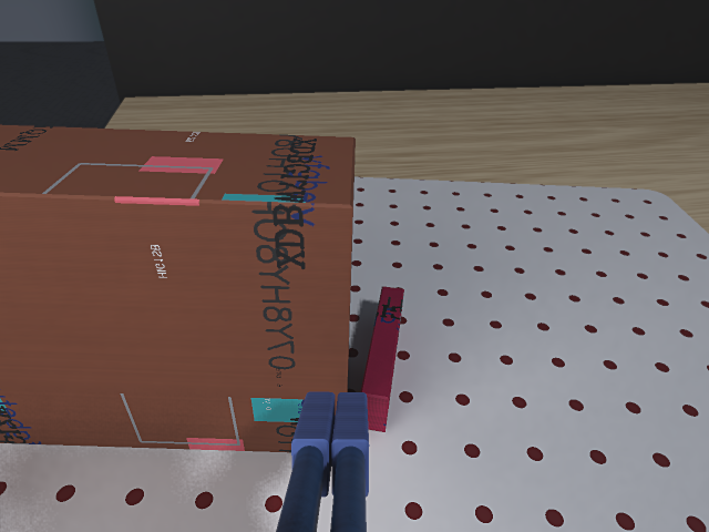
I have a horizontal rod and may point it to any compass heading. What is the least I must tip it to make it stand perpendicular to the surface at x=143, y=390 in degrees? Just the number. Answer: 0
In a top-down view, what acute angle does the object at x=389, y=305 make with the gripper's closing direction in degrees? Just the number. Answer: 81
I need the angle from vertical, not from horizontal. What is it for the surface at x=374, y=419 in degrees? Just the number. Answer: 0
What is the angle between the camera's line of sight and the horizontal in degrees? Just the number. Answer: 36
